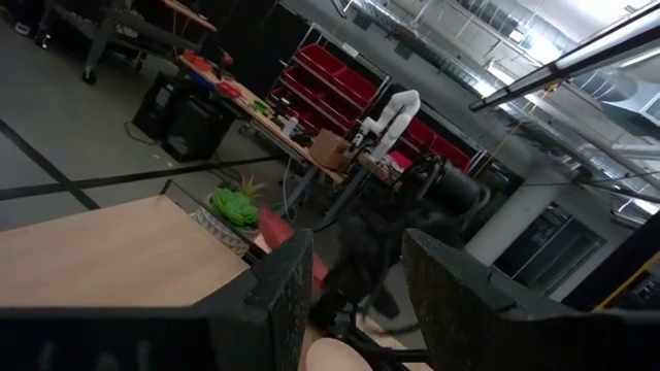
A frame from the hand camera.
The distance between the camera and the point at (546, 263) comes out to 4.3 metres.
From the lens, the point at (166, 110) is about 2.7 metres away.
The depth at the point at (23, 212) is 1.5 metres.
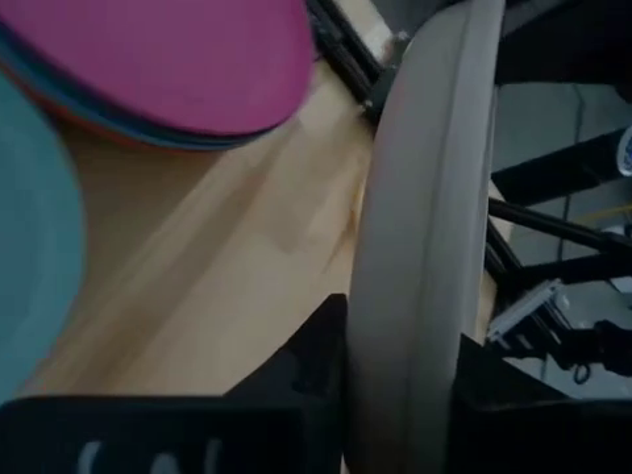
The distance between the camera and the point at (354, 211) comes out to 0.6 metres.
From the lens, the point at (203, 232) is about 0.4 metres away.
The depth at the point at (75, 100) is 0.2 metres.
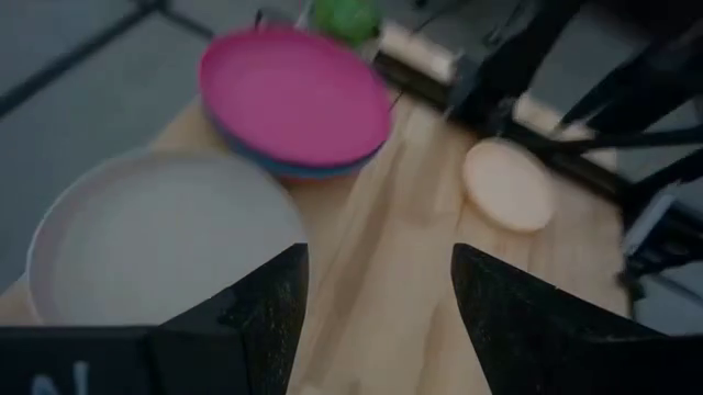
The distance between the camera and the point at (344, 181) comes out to 0.6 metres.
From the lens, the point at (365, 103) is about 0.4 metres away.
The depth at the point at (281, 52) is 0.4 metres.
